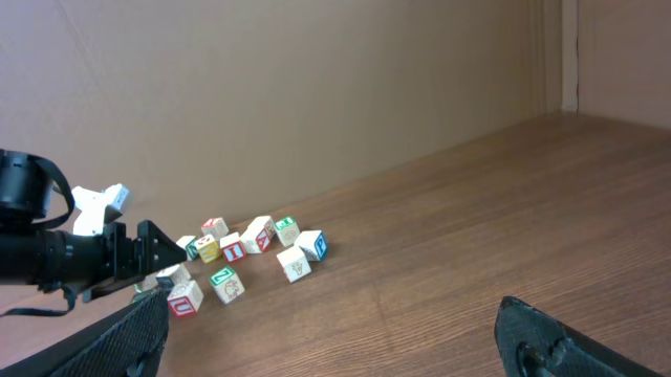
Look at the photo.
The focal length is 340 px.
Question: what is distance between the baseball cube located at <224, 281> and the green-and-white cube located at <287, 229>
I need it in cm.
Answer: Around 11.7 cm, point to point.

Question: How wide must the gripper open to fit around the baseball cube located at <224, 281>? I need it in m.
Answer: Approximately 0.032 m.

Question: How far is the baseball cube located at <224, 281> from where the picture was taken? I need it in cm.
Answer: About 42.8 cm.

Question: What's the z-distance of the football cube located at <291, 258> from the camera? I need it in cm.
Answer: Looks like 42.8 cm.

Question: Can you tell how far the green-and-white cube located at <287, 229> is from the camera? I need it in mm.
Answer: Estimated at 504 mm.

